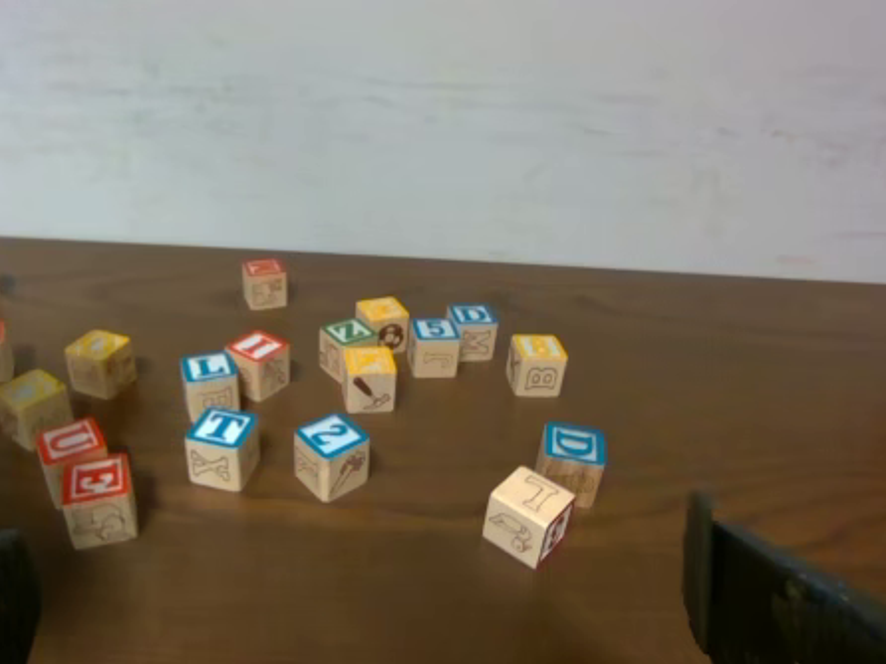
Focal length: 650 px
1. Suppose a tracker confused the two and placed the pale block @ <32, 400> at the cube @ <223, 440>'s location. In the image, is its error toward the right or left?
right
2. Which way in the image would the cube @ <223, 440> need to slide to cover the pale block @ <32, 400>, left or right?
left
